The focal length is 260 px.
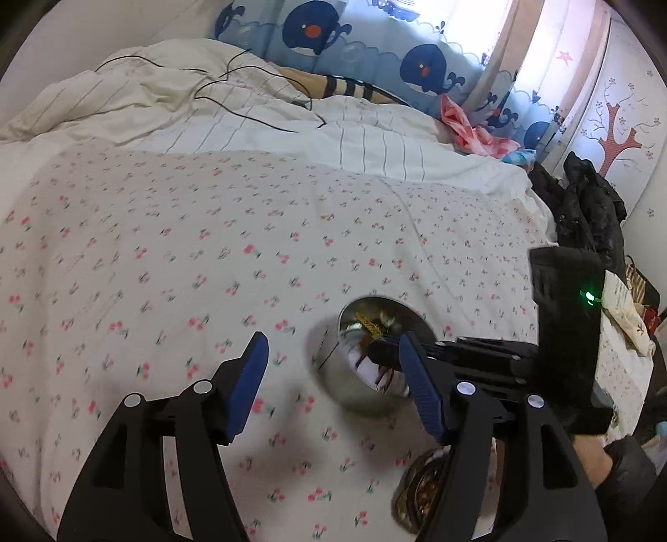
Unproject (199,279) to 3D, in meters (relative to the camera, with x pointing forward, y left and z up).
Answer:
(0.216, 0.122, -0.007)

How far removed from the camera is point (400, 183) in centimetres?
49.6

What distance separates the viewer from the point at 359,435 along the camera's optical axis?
17.6 centimetres

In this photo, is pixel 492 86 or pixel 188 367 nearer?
pixel 188 367

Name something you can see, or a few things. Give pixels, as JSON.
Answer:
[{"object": "green light", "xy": [589, 297]}, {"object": "dish", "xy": [421, 492]}]

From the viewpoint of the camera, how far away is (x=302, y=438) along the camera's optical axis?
0.17 m

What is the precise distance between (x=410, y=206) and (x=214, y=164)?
34.1cm

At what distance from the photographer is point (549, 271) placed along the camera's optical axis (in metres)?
0.10

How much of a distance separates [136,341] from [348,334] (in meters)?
0.19

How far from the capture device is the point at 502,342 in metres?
0.17

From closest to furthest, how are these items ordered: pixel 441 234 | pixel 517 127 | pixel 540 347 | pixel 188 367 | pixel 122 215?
pixel 540 347, pixel 188 367, pixel 122 215, pixel 441 234, pixel 517 127

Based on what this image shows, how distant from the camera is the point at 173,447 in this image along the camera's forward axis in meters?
0.13

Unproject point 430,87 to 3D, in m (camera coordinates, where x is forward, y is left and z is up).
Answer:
(0.805, -0.413, 0.766)

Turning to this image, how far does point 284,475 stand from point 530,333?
390 millimetres

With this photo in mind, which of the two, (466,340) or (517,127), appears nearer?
(466,340)

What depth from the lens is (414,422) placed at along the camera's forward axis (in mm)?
195

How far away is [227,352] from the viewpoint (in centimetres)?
19.0

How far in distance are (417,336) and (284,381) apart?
12.6 centimetres
